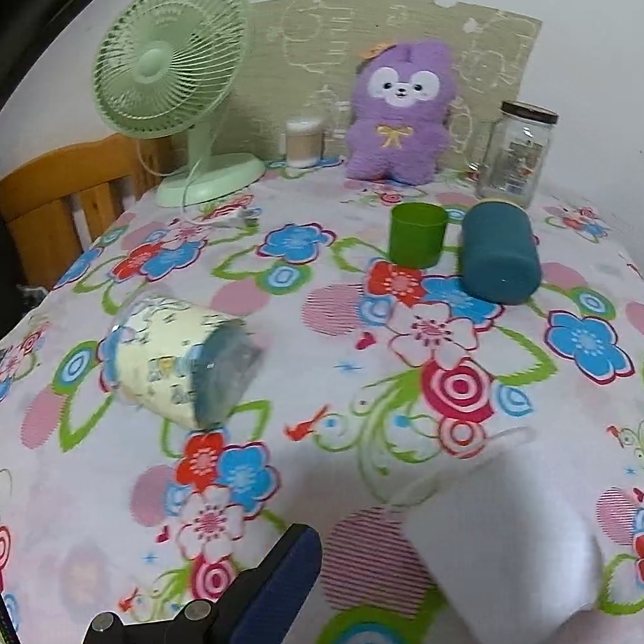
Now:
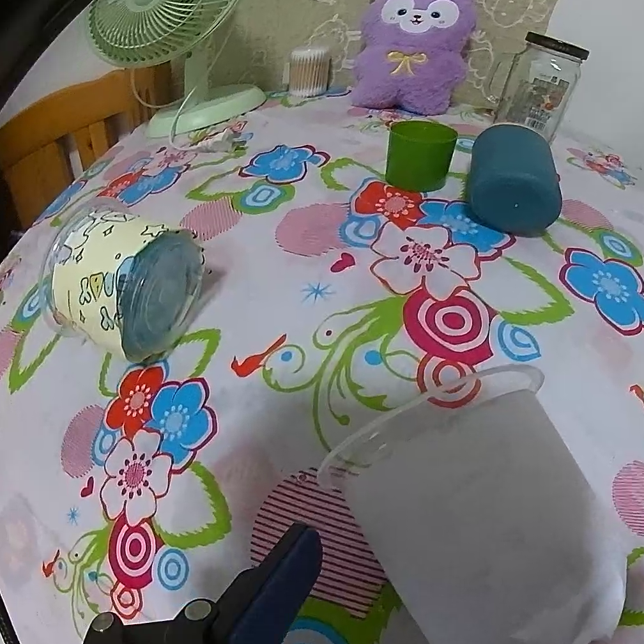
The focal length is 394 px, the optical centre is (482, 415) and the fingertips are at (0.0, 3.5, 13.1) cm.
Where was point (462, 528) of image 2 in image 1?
[486, 544]
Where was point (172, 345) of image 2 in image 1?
[228, 414]
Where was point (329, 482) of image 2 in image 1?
[385, 518]
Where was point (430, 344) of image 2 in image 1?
[445, 408]
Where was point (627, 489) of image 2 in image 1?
[607, 509]
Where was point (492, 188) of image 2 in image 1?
[483, 265]
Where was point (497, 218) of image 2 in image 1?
[488, 291]
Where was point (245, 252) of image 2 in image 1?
[278, 331]
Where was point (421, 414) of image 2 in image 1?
[444, 464]
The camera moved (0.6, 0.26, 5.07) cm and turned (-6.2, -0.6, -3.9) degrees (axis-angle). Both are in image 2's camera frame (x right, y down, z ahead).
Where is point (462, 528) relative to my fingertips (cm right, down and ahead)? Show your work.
In image 1: (486, 544)
Lens distortion: too large to triangulate
Depth by eye: about 12.1 cm
Right of the camera = (x - centre x) * depth / focal length = (462 - 482) * 12.1 / 394 = -0.6 cm
Down from the camera = (y - centre y) * depth / focal length = (528 - 415) * 12.1 / 394 = 3.5 cm
Offset = (right, down, depth) - fingertips = (-0.6, 3.5, 12.1) - (0.0, 3.5, 13.1) = (-0.6, 0.0, -1.0) cm
If I closed now, would that point be between the fingertips? yes
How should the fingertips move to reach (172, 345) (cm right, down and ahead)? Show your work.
In image 1: (228, 414)
Lens distortion: too large to triangulate
Depth by eye: about 14.8 cm
Right of the camera: about -15.4 cm
Down from the camera: about -3.5 cm
Offset = (right, down, depth) - fingertips = (-15.4, -3.5, 14.8) - (0.0, 3.5, 13.1) = (-15.4, -7.0, 1.7) cm
If I closed now, would that point be between the fingertips? no
